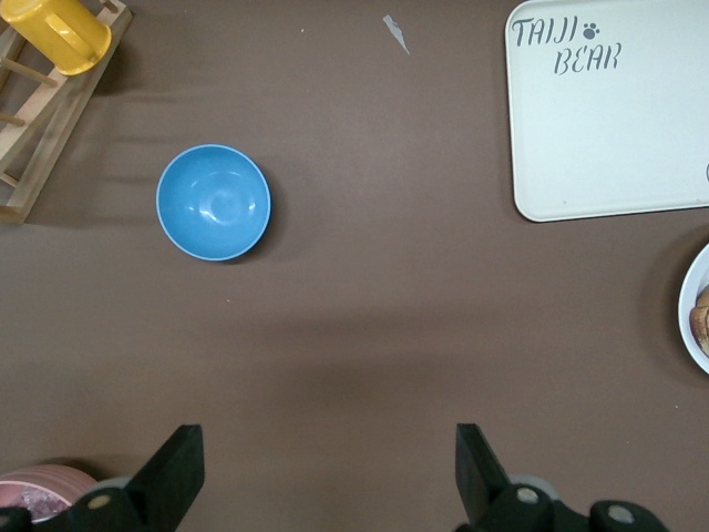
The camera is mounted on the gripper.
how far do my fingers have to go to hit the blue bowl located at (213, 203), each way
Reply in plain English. 17.2 centimeters to the left, 11.4 centimeters up and 38.5 centimeters forward, relative to the hand.
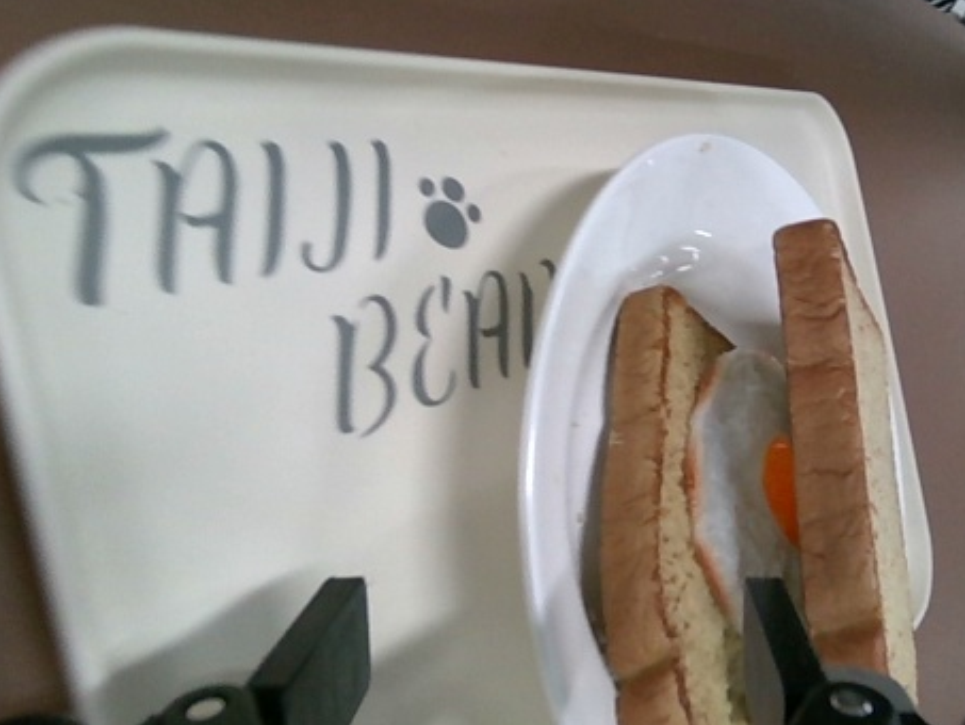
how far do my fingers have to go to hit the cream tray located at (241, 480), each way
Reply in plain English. 6.2 centimeters to the left, 2.6 centimeters up and 0.1 centimeters forward, relative to the hand.
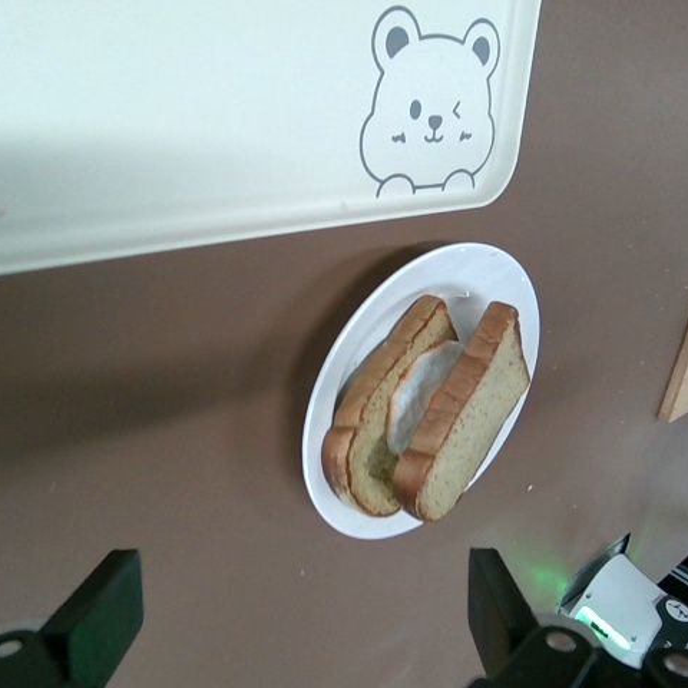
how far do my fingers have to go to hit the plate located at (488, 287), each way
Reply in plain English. 11.4 centimeters to the right, 8.6 centimeters up and 23.8 centimeters forward, relative to the hand.
